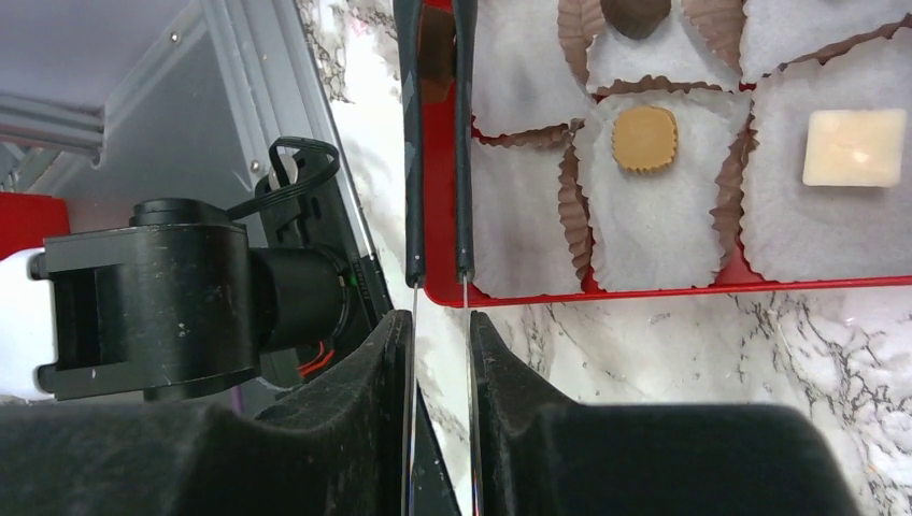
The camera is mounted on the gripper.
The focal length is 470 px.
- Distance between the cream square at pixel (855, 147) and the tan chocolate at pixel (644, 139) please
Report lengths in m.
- 0.072 metres
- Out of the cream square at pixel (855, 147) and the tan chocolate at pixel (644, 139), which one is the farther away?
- the tan chocolate
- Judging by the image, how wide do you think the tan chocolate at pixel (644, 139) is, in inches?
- 1.0 inches
